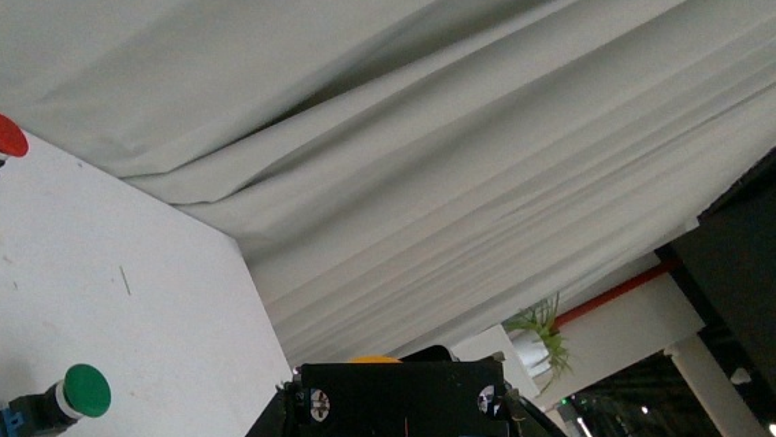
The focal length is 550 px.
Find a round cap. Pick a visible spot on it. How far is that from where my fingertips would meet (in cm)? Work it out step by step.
Where the fingertips would meet: at (386, 392), depth ≈ 10.2 cm
Round cap: at (86, 389), depth ≈ 36.4 cm
Ahead = object depth − fingertip depth = 36.4 − 10.2 = 26.2 cm
Right of the fingertips ≈ -17.8 cm
Down from the fingertips ≈ 5.4 cm
Total distance = √(ahead² + right² + down²) = √(26.2² + (-17.8)² + 5.4²) = 32.1 cm
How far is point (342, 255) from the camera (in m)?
1.043
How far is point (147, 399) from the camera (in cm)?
54.5
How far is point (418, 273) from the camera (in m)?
1.315
